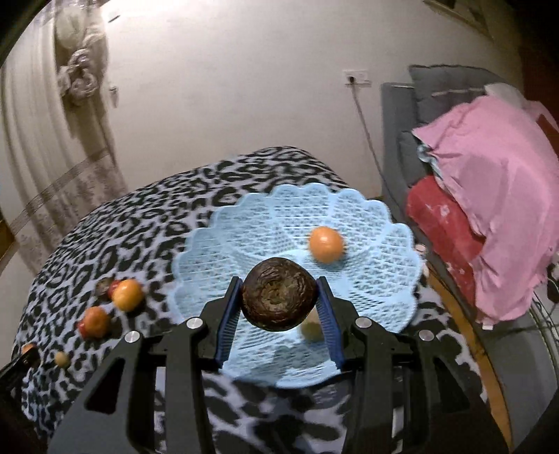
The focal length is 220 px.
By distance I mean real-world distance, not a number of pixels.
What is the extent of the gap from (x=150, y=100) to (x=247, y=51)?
0.593 m

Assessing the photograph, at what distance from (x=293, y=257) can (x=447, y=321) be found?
182 millimetres

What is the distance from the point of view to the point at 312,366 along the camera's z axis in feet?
0.407

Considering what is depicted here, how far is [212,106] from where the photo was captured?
3.207ft

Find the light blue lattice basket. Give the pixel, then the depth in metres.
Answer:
[377, 297], 0.164 metres

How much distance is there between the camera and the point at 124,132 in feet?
3.141

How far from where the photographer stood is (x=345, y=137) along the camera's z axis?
1152 millimetres

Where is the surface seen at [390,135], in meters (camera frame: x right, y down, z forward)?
(0.688, -0.568, 1.079)

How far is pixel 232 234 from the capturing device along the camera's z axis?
244mm

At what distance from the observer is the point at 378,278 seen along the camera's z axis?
0.179 m

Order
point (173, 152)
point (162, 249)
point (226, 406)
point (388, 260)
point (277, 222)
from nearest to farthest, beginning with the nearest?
point (226, 406) < point (388, 260) < point (277, 222) < point (162, 249) < point (173, 152)

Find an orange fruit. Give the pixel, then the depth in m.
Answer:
(326,243), 0.209 m

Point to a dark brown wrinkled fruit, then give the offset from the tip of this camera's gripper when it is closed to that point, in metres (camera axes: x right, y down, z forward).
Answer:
(278, 294), offset (0.000, -0.004, -0.026)

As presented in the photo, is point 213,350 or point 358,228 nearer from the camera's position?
point 213,350

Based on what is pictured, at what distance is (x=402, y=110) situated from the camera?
3.130ft

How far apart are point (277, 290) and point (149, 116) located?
1292 mm

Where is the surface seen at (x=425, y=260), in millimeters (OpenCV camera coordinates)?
(665, 141, 789)

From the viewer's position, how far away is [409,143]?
0.950 meters

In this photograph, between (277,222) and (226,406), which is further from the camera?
(277,222)

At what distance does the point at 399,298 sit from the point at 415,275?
21mm
